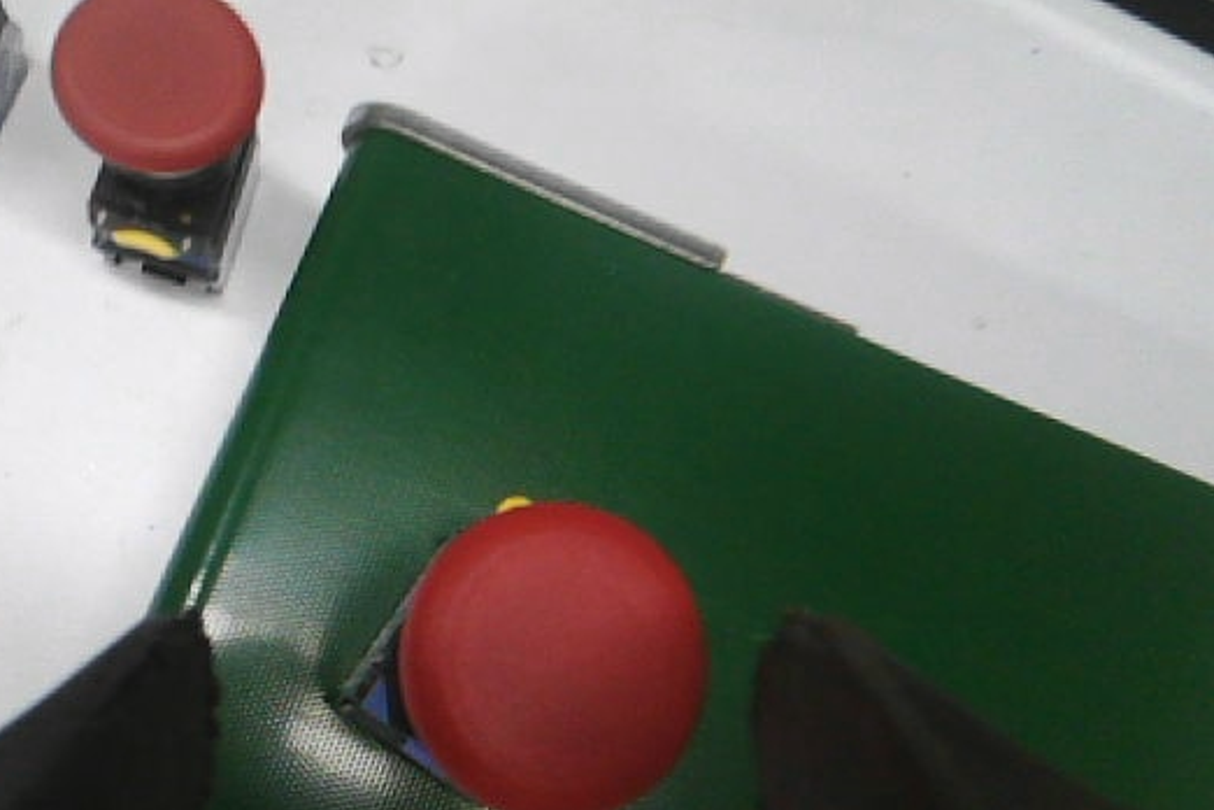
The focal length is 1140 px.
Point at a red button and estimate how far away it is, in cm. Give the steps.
Location: (552, 641)
Endpoints: (404, 697), (701, 628)
Span in the image = sqrt((701 - 404)^2 + (697 - 628)^2) = 305 px
Real span ≈ 3.5 cm
Depth = focal length * real span / span in the image = 1140 * 3.5 / 305 = 13.1 cm
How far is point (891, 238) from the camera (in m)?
0.322
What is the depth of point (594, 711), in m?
0.124
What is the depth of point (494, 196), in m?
0.226
